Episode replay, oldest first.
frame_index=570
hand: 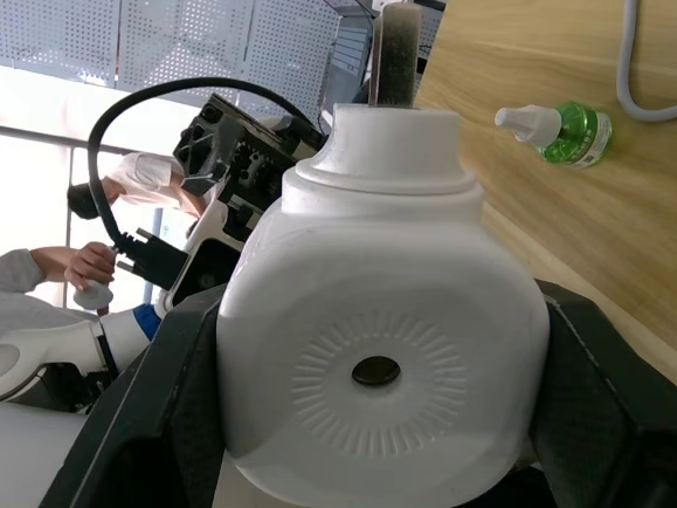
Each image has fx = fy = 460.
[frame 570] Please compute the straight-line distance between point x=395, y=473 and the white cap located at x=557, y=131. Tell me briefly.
Around 31.1 centimeters, point to point.
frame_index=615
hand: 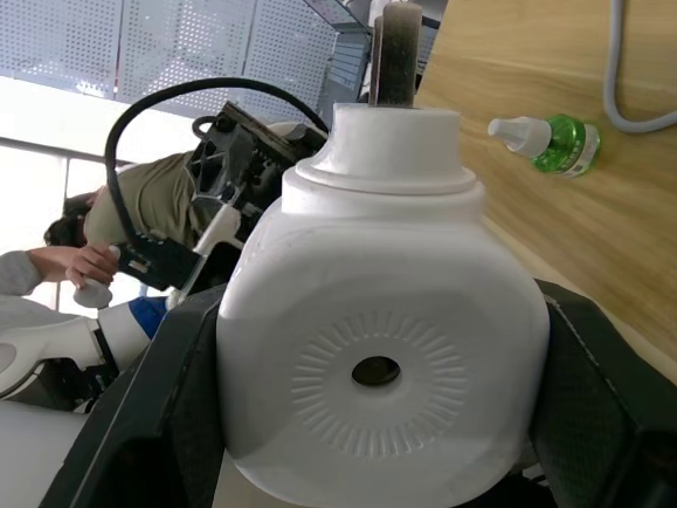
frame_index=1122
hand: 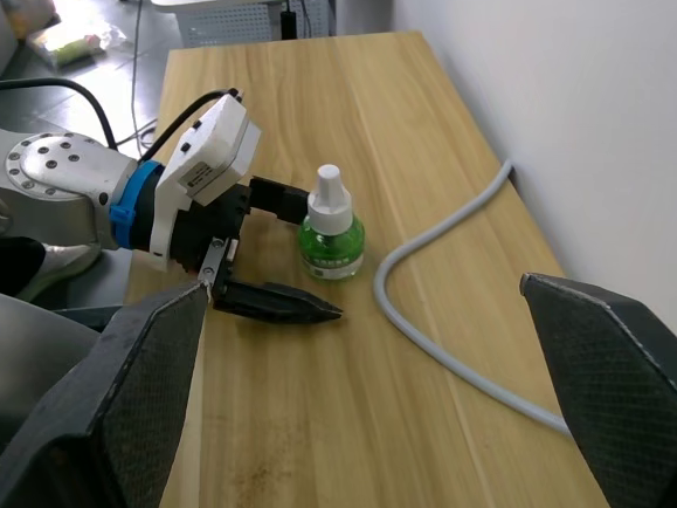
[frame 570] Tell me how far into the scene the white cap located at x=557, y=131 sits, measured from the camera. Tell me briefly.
Close to 32.7 centimeters.
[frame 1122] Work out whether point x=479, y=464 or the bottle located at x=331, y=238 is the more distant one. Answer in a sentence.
I'd go with the bottle located at x=331, y=238.
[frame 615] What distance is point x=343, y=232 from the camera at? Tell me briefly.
Close to 7.0 centimeters.
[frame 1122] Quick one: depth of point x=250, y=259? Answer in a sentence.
I'd estimate 32.6 centimeters.
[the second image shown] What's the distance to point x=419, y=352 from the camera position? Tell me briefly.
7.6 centimeters or so.
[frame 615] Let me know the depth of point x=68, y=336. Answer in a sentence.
That's 34.5 centimeters.
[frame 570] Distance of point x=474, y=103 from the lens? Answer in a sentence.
The depth is 51.5 centimeters.
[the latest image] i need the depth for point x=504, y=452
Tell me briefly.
Roughly 24.7 centimeters.
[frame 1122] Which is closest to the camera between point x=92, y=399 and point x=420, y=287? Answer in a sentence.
Point x=92, y=399 is nearer the lens.
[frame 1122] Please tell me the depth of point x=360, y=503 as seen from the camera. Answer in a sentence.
I'd estimate 23.1 centimeters.
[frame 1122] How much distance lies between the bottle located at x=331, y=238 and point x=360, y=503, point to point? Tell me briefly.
Estimated: 14.8 centimeters.
